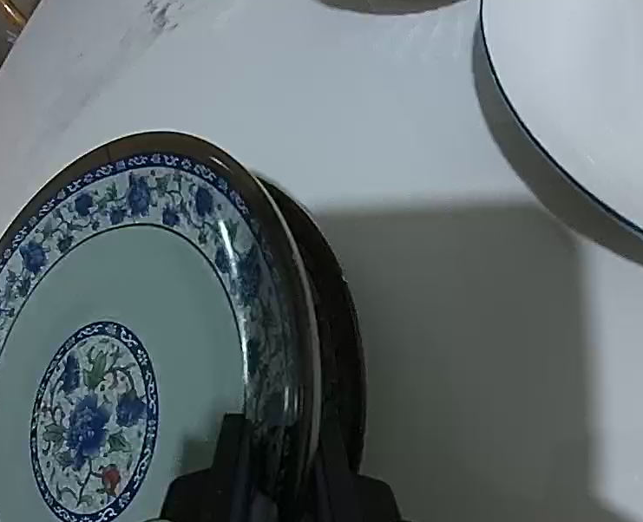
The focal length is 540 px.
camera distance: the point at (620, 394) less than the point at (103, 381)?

Yes.

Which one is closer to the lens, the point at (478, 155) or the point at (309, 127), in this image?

That's the point at (478, 155).

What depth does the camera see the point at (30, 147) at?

Its depth is about 38.0 cm.

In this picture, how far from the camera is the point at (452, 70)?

Around 19.0 cm.

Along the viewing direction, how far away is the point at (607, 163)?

Close to 13.5 cm.

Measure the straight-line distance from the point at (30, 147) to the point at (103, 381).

It's about 29.3 cm.

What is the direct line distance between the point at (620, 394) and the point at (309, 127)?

approx 15.5 cm

